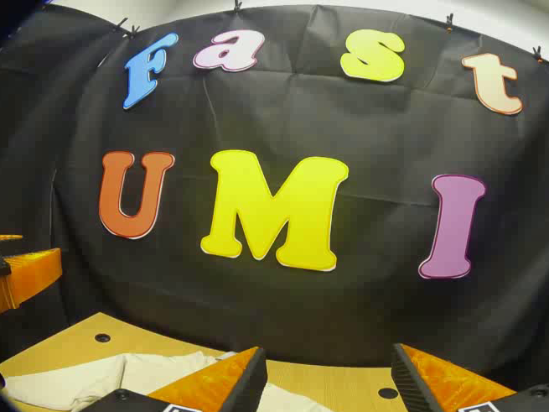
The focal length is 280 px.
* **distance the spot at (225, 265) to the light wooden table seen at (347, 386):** 19.6 inches
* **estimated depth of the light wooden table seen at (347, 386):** 21.4 inches
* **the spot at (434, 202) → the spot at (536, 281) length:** 18.3 inches
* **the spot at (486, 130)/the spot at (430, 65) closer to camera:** The spot at (486, 130)
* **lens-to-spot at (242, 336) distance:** 28.0 inches
